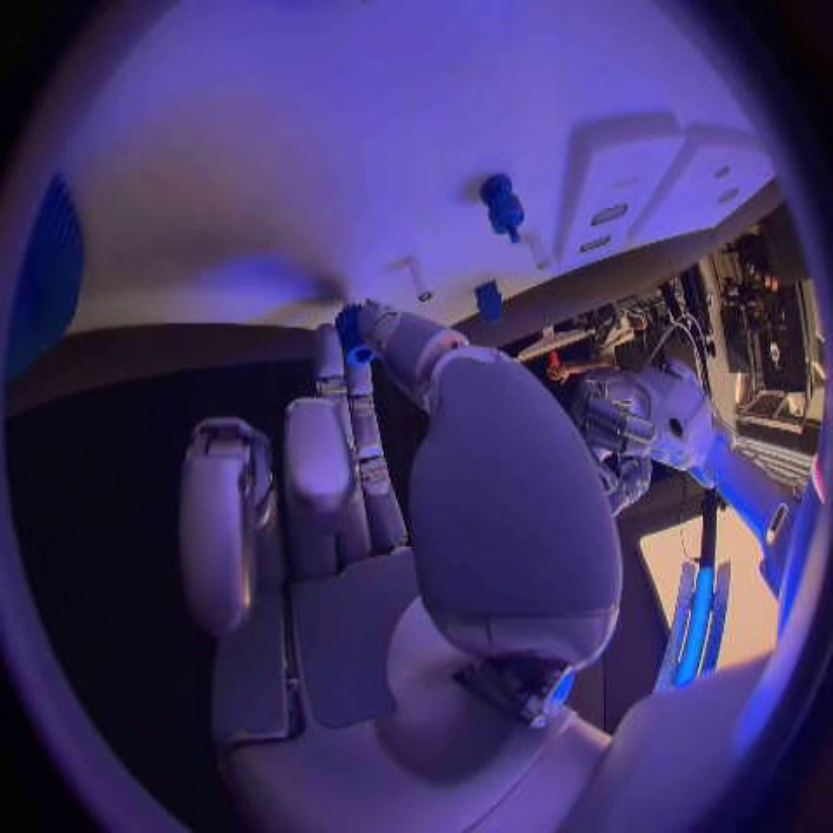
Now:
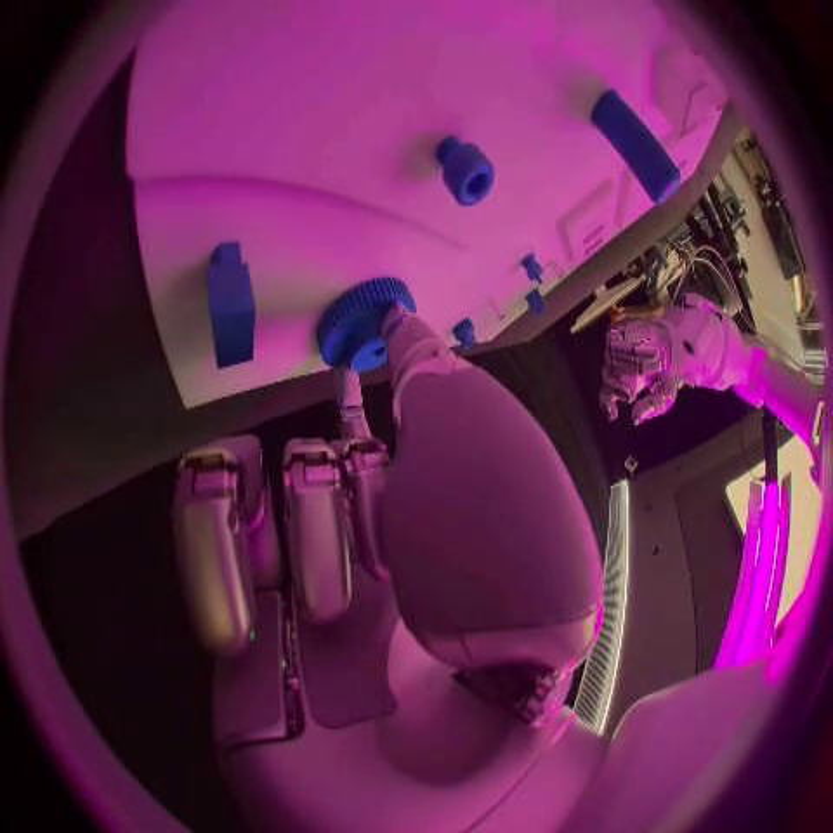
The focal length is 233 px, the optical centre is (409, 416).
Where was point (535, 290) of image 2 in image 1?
[492, 284]
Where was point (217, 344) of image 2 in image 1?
moved
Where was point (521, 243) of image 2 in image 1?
[492, 112]
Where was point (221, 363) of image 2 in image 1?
moved
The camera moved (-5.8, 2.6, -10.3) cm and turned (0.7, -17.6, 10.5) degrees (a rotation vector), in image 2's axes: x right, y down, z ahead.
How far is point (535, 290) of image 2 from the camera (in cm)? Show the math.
In image 1: (492, 284)
Lens distortion: too large to triangulate
Estimated depth ≈ 24.5 cm
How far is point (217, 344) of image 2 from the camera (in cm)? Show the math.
In image 1: it moved, so can't triangulate
Estimated depth ≈ 5.1 cm
